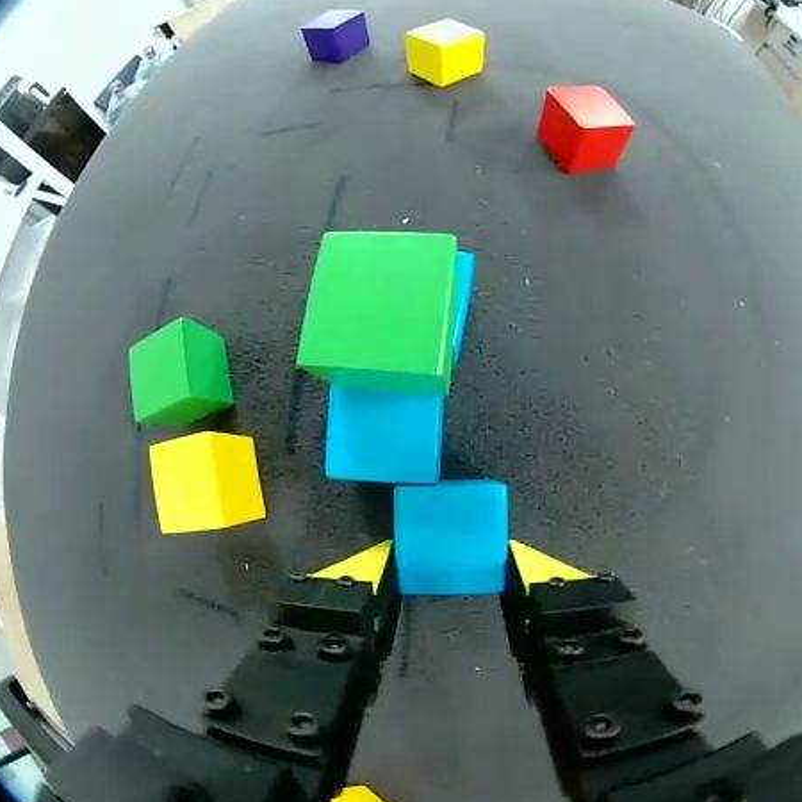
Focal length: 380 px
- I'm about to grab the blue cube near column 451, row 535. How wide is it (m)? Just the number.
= 0.031
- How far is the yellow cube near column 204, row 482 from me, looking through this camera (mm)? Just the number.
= 96
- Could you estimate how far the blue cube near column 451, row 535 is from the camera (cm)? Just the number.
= 9.8
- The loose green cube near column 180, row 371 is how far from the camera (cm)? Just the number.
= 10.0
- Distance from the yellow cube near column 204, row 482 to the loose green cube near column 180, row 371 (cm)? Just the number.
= 3.7
